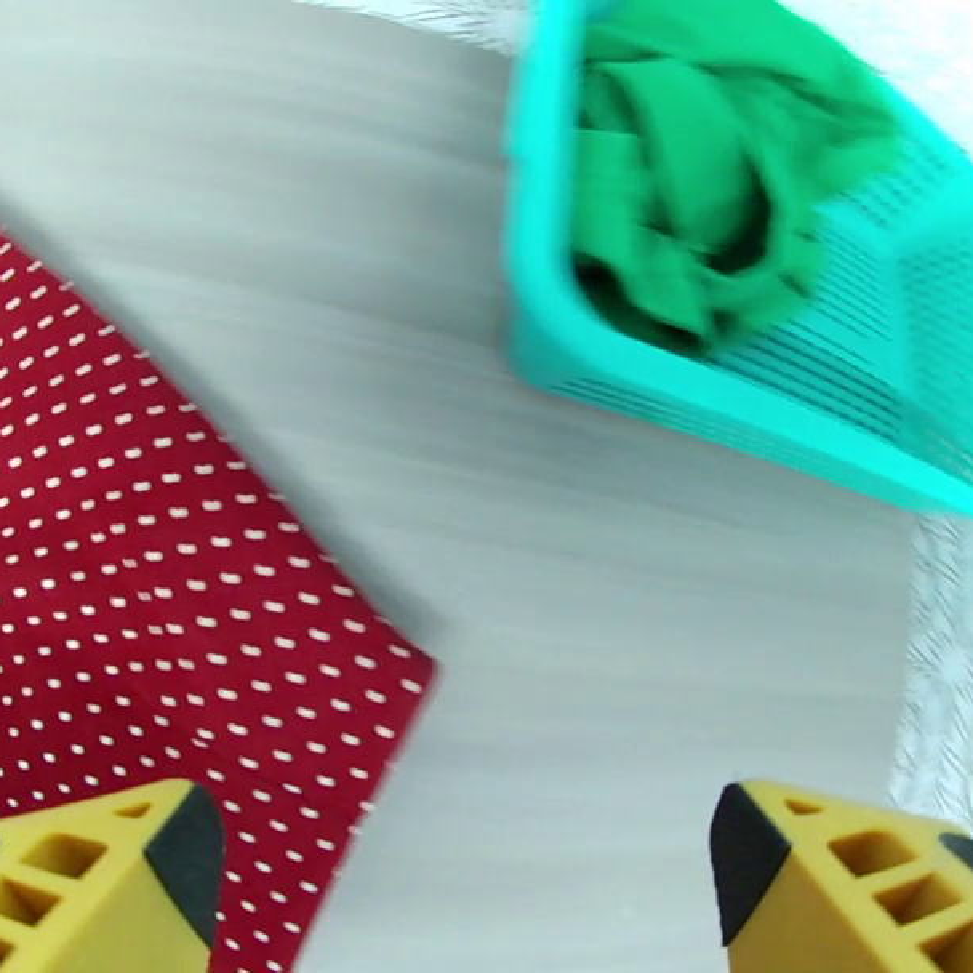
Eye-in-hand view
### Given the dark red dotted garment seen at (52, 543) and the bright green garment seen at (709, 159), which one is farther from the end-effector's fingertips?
bright green garment

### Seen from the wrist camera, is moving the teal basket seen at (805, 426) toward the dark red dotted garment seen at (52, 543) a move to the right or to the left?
left

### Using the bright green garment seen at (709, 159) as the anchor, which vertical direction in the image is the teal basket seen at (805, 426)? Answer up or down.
down

